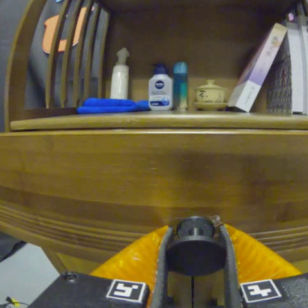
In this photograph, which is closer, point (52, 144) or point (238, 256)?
point (238, 256)

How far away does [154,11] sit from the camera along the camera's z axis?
1.497 ft

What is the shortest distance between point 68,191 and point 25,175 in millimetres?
58

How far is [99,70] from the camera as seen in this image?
1.635 feet

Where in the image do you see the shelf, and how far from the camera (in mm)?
[194,121], 143 mm

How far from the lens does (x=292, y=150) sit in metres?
0.131

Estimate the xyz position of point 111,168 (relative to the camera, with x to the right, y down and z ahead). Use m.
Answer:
(-0.034, 0.013, 0.161)

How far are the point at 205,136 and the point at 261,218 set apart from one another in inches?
3.73

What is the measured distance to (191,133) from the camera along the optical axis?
0.143 metres

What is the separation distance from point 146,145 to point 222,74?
16.19 inches

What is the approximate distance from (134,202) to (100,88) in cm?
42.9

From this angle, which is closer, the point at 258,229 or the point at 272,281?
the point at 272,281

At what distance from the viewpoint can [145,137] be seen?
0.492 ft

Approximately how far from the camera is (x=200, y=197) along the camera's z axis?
0.507ft

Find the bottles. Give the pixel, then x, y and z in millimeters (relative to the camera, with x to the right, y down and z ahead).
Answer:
(160, 90), at (10, -163, 448)

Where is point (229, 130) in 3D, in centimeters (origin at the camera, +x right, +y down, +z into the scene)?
(5.3, -1.9, 13.9)

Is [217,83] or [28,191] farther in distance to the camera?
[217,83]

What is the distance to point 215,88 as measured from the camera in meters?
0.385

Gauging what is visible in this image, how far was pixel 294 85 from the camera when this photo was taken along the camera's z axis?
27.8 centimetres

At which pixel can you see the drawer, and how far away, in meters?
(194, 181), 0.152 meters
